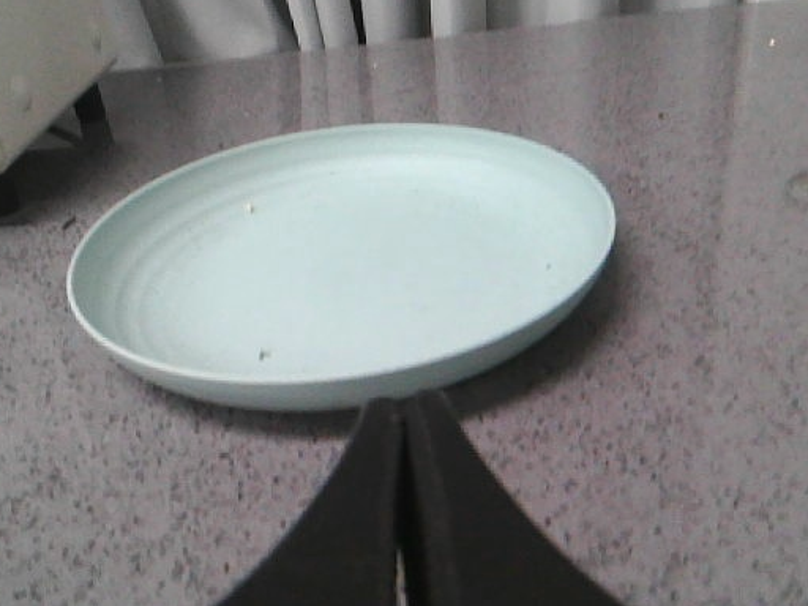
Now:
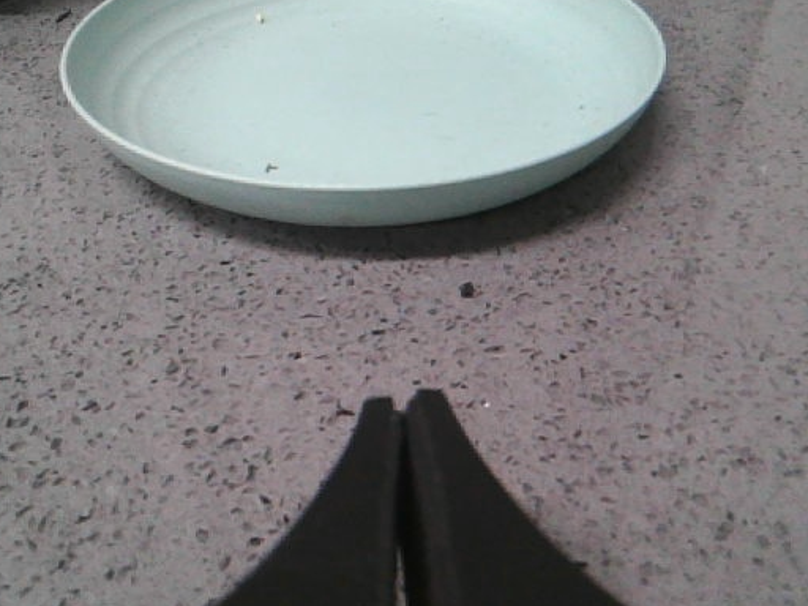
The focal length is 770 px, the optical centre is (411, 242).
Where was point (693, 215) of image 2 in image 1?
[660, 364]
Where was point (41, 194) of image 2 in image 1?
[52, 403]
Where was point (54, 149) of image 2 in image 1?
[63, 355]
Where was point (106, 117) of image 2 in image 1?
[109, 323]
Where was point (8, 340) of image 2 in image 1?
[23, 555]
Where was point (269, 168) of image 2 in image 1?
[262, 355]
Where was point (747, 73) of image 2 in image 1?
[700, 217]
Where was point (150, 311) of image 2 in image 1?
[156, 512]
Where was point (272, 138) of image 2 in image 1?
[264, 324]
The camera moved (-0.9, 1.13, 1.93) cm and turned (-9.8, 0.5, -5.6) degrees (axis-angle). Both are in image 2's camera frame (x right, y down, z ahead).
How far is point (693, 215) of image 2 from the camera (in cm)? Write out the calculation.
Match in image 1: (660, 364)
Lens distortion: small
Corrected for the turn = (660, 364) rotated by (9.8, -0.5, 5.6) degrees = (643, 254)
Parallax in x = 643 - 693 = -50 px
Pixels from centre = 643 - 411 = 232 px
Depth = (focal length × move right - pixels from centre × move ahead) / parallax = (770 × (-0.9) - 232 × 1.93) / (-50) = (-693 - 447.76) / (-50) = -1140.76 / (-50) = 22.8 cm
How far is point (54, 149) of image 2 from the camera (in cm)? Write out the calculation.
Match in image 1: (63, 355)
Lens distortion: small
Corrected for the turn = (63, 355) rotated by (9.8, -0.5, 5.6) degrees = (54, 188)
Parallax in y = 188 - 149 = 39 px
Pixels from centre = 188 - 242 = -54 px
Depth = (focal length × move down - pixels from centre × move ahead) / parallax = (770 × 1.13 - (-54) × 1.93) / 39 = (870.1 - (-104.22)) / 39 = 974.32 / 39 = 25.0 cm
